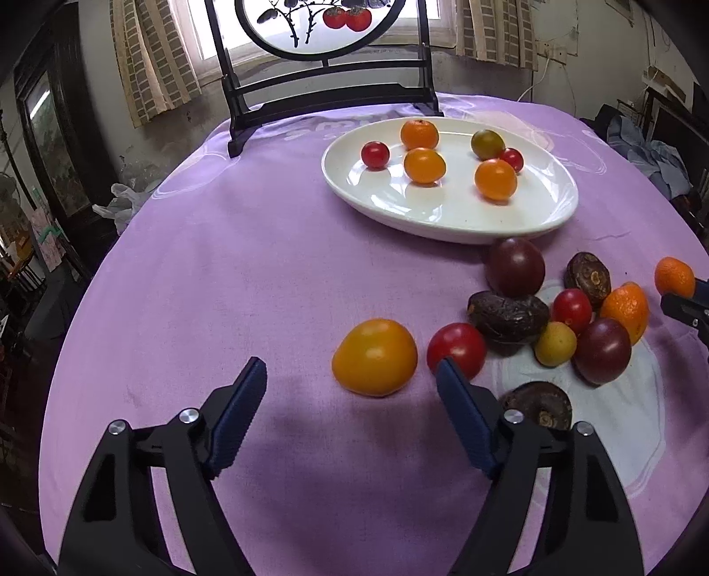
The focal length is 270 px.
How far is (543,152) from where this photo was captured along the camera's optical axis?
0.224m

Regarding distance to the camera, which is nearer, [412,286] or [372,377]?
[372,377]

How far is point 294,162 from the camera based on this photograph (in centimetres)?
30.5

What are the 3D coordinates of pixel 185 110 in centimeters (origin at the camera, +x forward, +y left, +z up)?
(82.5, 71.8, 78.6)

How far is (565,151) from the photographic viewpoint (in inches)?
11.28

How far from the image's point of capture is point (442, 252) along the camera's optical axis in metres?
0.189

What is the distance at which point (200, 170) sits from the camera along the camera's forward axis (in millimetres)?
347

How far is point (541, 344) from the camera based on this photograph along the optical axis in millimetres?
122

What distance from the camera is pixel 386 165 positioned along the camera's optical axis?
270mm

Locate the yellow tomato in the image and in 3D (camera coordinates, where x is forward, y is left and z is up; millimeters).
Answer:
(375, 356), at (118, -11, -29)

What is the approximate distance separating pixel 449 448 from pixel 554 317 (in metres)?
0.101

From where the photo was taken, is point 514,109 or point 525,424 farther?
point 514,109

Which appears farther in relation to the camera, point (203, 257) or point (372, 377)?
point (203, 257)

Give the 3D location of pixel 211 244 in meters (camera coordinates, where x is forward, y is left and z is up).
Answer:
(0.225, 0.128, 0.043)

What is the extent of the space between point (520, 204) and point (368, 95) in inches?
13.32

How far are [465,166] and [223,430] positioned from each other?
0.309 metres

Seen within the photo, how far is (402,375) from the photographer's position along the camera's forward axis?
0.392 ft

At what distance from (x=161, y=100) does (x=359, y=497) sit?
1.155 metres
